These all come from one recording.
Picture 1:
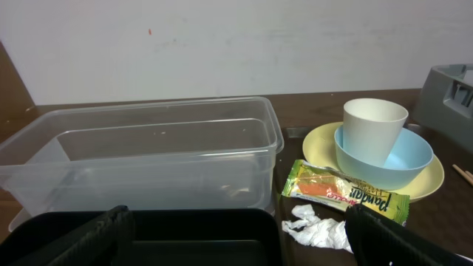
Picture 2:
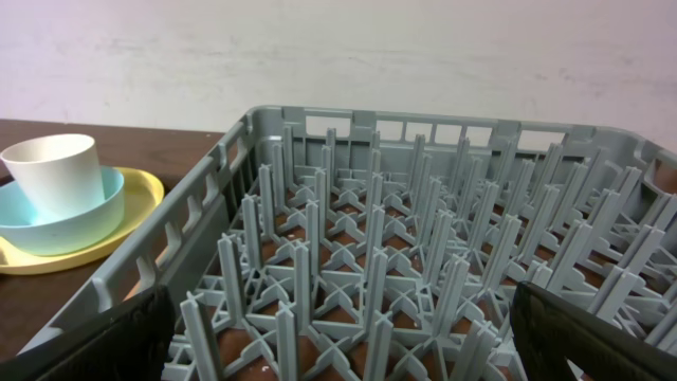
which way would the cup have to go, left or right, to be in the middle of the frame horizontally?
Right
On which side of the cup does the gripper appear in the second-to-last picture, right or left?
Left
